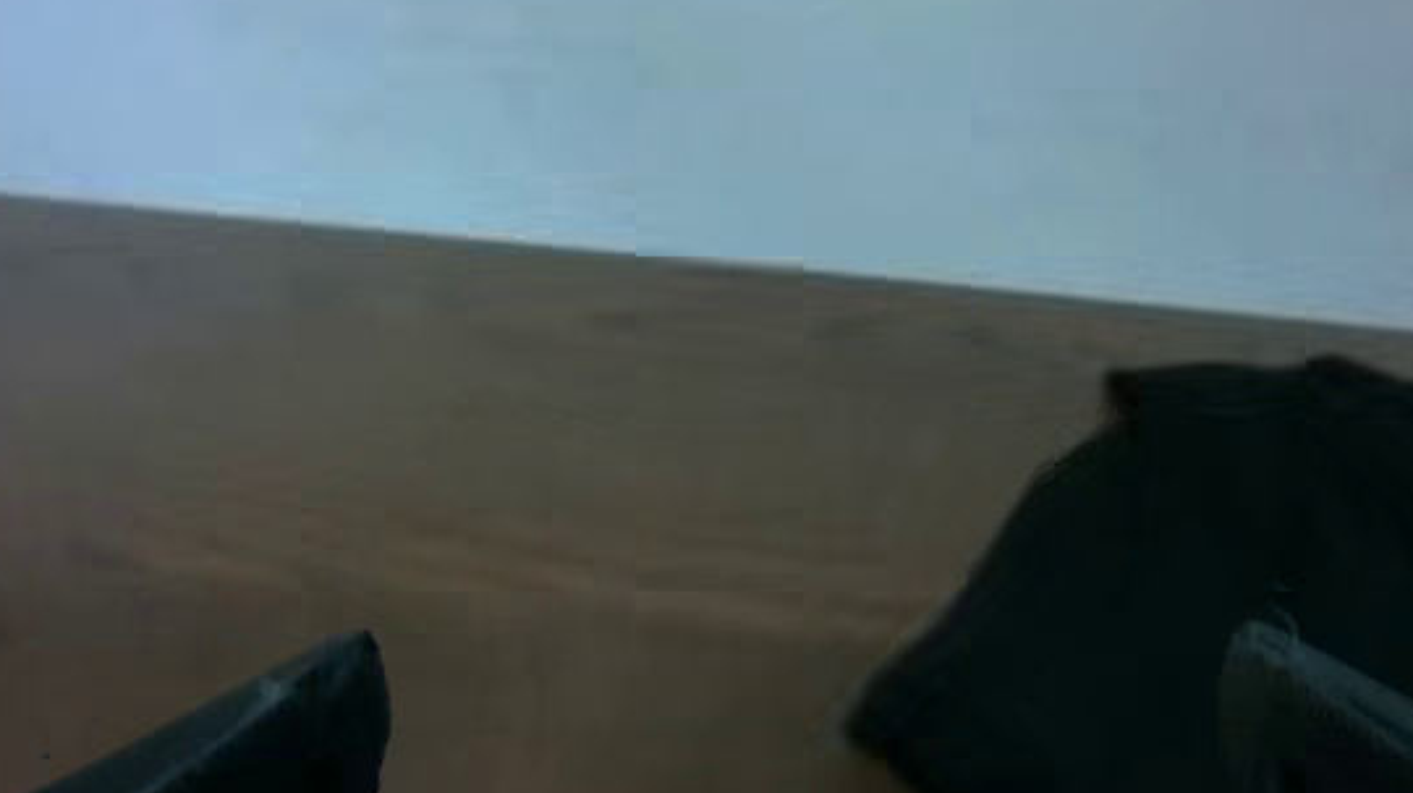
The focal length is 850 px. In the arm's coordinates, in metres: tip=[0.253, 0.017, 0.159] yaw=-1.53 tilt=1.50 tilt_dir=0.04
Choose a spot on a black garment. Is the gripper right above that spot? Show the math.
Black garment: at (1411, 511)
Going straight down, the gripper lands: below the image
Error right in the image: about 0.285 m
Error up in the image: about 0.246 m
Image right, in the arm's axes = (cos(yaw), sin(yaw)) = (cos(-1.53), sin(-1.53)) = (0.041, -0.999)
Image up, in the arm's axes = (-sin(yaw), cos(yaw)) = (0.999, 0.041)
Move = error right * image right + error up * image up = 0.285 * (0.041, -0.999) + 0.246 * (0.999, 0.041) = (0.257, -0.275) m
Goal = tip + move = (0.253, 0.017) + (0.257, -0.275) = (0.510, -0.258) m
Distance to move = sqrt(0.257^2 + (-0.275)^2) = 0.376 m
Lined up (within 0.02 m)? 0.376 >= 0.02, so no
